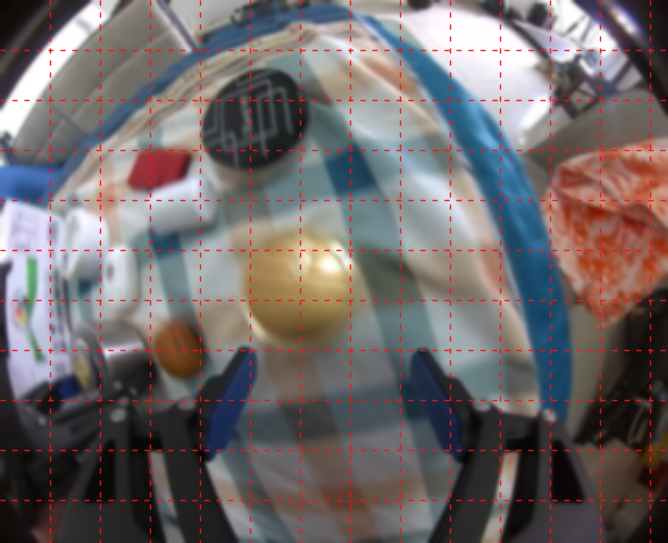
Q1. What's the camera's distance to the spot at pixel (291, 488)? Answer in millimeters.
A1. about 143 millimeters

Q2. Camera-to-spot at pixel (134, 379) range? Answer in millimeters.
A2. about 126 millimeters

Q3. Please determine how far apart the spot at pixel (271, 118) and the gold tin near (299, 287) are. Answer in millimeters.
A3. about 103 millimeters

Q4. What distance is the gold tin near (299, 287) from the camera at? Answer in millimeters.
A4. about 124 millimeters

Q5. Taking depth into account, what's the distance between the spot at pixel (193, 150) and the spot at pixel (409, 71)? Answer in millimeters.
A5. about 174 millimeters

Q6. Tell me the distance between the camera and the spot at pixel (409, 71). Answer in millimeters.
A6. about 132 millimeters

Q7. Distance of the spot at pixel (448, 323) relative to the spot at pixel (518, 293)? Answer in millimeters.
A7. about 50 millimeters

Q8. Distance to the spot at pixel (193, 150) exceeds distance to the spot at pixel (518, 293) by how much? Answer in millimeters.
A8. about 36 millimeters

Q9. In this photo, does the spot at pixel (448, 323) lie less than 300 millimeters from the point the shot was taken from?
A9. yes

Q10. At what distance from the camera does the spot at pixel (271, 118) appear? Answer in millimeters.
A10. about 128 millimeters

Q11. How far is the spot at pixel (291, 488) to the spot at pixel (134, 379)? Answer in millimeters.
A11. about 135 millimeters

